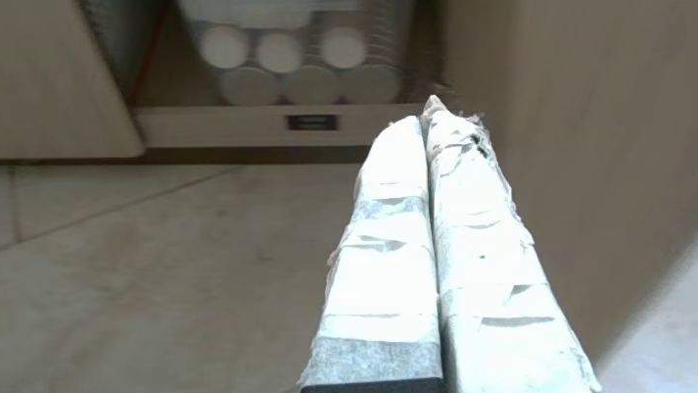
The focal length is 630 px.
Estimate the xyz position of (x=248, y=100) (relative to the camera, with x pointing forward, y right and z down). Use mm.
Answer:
(859, -136, -131)

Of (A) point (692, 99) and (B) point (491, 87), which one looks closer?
(A) point (692, 99)

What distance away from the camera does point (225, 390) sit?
740 millimetres

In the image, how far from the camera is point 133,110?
0.823m

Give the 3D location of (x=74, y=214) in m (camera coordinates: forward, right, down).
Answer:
(0.886, -0.379, 0.023)

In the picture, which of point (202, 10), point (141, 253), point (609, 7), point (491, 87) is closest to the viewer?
point (609, 7)

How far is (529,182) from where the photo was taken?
0.453 meters

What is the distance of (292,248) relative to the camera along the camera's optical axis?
0.844 metres

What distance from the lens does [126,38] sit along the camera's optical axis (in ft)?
2.911

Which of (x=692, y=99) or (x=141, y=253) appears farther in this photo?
(x=141, y=253)

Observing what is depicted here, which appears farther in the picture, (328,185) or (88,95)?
(328,185)

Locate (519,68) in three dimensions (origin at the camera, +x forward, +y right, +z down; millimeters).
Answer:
(449, 124, -93)

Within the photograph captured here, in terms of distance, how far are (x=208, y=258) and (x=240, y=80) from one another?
0.237 m

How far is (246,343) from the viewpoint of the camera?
0.772 m

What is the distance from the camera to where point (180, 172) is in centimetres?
92.0

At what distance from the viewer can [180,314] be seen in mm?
798

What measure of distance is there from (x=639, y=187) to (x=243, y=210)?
64.8cm

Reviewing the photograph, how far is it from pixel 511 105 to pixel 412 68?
390 mm

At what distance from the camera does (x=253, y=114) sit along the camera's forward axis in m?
0.838

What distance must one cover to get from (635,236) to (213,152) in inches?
27.84

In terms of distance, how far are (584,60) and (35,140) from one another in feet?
2.460

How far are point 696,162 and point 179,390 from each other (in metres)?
0.641

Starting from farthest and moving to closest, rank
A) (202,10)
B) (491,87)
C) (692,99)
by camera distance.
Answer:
1. (202,10)
2. (491,87)
3. (692,99)
